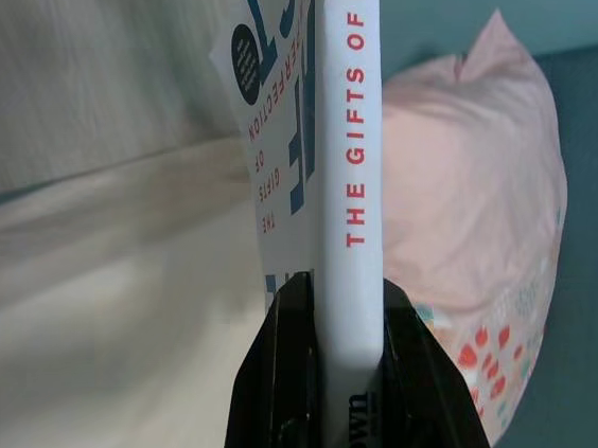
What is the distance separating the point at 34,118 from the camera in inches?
24.28

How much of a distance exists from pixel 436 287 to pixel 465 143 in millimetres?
152

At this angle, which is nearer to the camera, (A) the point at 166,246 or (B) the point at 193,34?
(A) the point at 166,246

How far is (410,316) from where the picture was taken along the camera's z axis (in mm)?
79

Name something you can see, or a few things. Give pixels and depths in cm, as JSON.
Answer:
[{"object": "white paperback book", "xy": [347, 138], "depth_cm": 7.6}]

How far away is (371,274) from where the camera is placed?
0.072 metres

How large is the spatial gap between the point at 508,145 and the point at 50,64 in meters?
0.630

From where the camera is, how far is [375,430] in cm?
7.0

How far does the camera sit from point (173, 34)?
28.43 inches

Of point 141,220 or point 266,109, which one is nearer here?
point 266,109

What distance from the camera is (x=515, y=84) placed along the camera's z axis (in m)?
0.529

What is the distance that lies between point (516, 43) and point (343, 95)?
0.641m

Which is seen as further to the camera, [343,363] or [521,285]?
[521,285]

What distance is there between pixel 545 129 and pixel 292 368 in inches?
23.11

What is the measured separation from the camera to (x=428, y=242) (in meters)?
0.435

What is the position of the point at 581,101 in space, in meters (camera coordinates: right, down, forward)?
(0.380, -0.165, 0.571)

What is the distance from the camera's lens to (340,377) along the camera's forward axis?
70mm

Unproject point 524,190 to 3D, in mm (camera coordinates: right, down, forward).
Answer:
(267, -40, 503)
